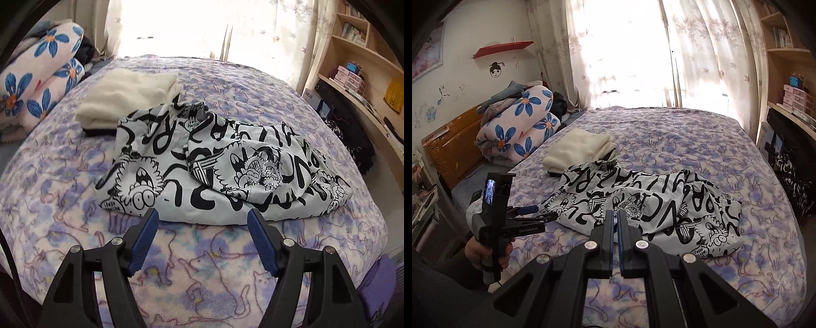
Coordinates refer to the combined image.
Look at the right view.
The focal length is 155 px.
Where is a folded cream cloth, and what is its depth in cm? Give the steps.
Location: (579, 149)
Edge pixels: (542, 160), (611, 135)
Apparent span = √((611 - 542)² + (160 - 135)²) = 73 px
Physical span ≈ 35.4 cm
Distance from the camera = focal length × physical span / apparent span = 155 × 35.4 / 73 = 75.2 cm
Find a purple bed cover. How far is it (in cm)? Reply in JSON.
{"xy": [690, 141], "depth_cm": 74.6}
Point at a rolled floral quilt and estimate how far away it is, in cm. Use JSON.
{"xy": [520, 126], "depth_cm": 83.5}
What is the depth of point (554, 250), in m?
0.37
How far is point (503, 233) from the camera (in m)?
0.19
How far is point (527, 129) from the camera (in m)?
0.92
